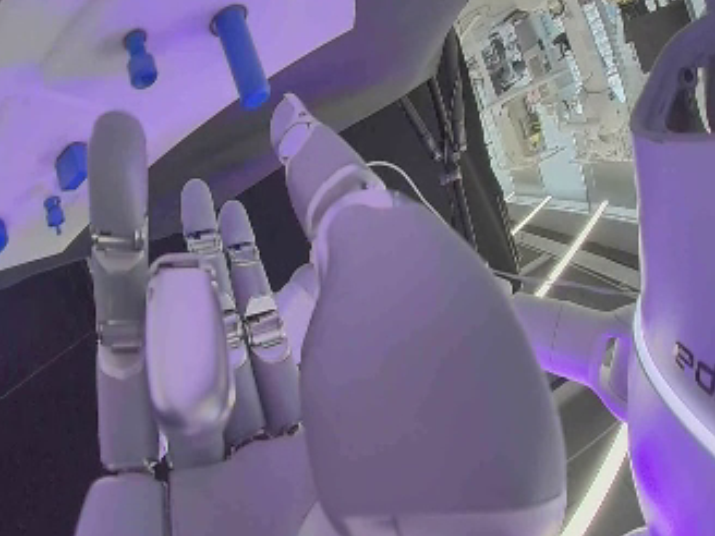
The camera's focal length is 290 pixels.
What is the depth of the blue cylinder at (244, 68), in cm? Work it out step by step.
Physical size ≈ 4.5 cm
Edges: (225, 10), (256, 105)
Apparent size = √((256 − 225)² + (105 − 10)²) = 100 px
Distance from the camera = focal length × physical size ÷ apparent size = 290 × 4.5 ÷ 100 = 13.1 cm
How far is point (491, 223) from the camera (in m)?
1.440
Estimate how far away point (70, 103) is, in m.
0.109
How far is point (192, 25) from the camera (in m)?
0.121
